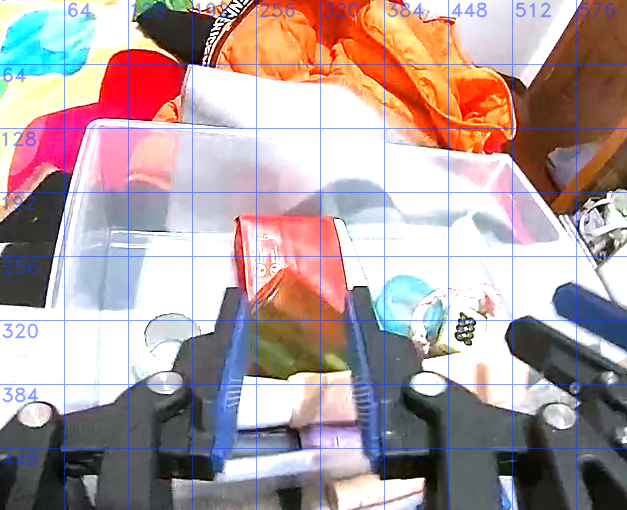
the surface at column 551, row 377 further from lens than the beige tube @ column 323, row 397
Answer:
no
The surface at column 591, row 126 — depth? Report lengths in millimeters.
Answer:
1798 mm
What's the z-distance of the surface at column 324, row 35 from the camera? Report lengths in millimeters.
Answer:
443 mm
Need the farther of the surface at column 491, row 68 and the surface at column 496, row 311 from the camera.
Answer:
the surface at column 491, row 68
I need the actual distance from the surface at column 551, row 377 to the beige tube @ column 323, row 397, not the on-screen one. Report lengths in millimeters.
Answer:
90 mm
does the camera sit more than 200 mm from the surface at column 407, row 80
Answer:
yes
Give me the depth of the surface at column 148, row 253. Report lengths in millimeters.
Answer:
237 mm
